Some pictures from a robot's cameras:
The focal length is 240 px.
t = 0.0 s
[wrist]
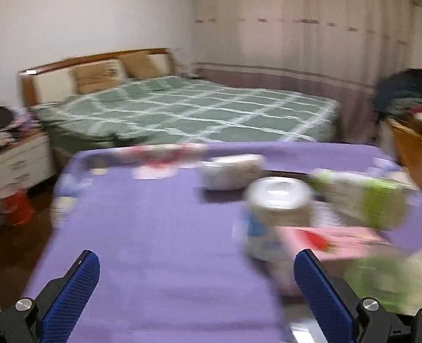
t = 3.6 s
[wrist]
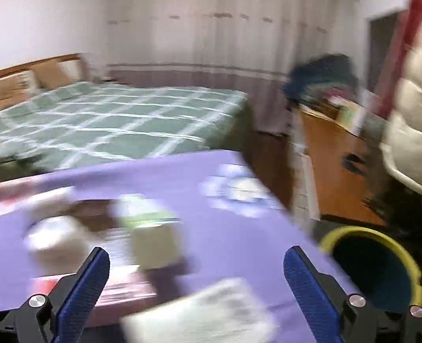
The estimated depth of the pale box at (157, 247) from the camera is 22 cm.
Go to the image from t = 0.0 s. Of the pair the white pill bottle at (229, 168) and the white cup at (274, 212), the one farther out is the white pill bottle.
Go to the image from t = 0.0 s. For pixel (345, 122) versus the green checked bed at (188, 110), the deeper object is pixel (345, 122).
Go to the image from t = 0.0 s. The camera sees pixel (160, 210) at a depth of 31 cm.
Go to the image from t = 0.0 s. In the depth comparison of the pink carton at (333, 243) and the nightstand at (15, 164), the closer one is the pink carton.
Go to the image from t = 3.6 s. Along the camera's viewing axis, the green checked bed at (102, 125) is 127 cm out.
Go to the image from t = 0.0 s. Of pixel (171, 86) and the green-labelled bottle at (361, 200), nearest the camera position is the green-labelled bottle at (361, 200).
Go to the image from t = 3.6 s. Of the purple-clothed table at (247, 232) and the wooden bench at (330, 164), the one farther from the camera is the wooden bench.
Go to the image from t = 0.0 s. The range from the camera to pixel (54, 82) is 175 cm.
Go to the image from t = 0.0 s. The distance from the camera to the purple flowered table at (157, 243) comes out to 25 cm.
